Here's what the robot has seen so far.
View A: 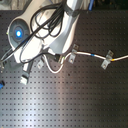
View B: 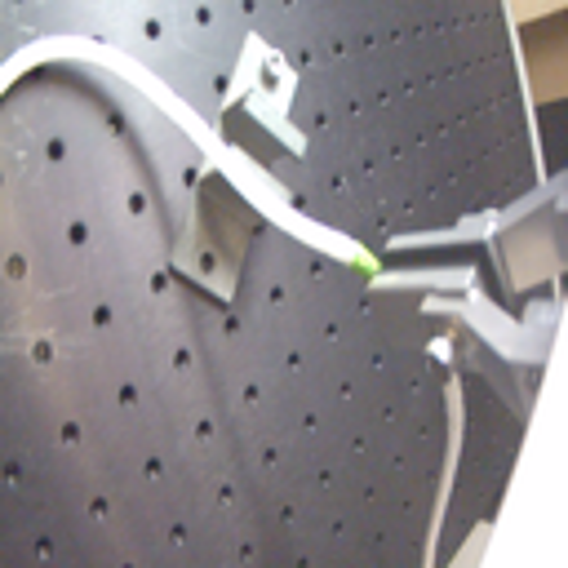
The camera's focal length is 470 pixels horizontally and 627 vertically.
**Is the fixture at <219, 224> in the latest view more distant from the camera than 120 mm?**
Yep.

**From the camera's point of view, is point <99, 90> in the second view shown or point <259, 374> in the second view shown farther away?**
Point <259, 374> in the second view shown.

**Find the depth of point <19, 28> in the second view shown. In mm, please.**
~145 mm.

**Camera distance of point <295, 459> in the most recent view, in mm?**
~216 mm.

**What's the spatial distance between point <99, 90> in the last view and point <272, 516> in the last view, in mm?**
~159 mm.

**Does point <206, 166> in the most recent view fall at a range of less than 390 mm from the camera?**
Yep.

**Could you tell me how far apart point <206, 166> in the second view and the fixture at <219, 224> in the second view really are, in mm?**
~19 mm.

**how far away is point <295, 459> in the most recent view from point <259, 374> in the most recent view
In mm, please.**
~37 mm.

